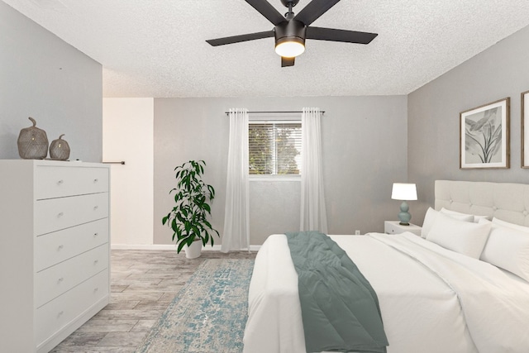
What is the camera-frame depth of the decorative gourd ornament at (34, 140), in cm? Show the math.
Edges: (31, 117), (31, 159)
True span parallel to the image plane ≈ 30.9 cm
Apparent span = 159 - 117 = 42 px
Focal length ≈ 290 px
Depth = focal length × true span / apparent span = 290 × 30.9 / 42 = 213.4 cm
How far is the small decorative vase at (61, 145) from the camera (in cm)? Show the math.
Edges: (62, 133), (62, 160)
True span parallel to the image plane ≈ 21.6 cm
Apparent span = 160 - 133 = 27 px
Depth = focal length × true span / apparent span = 290 × 21.6 / 27 = 232.0 cm
